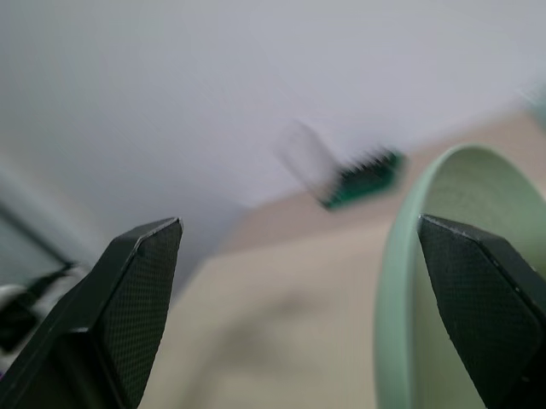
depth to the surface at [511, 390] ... 2.6 inches
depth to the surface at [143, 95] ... 33.3 inches
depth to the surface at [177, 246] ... 3.9 inches
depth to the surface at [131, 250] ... 2.8 inches
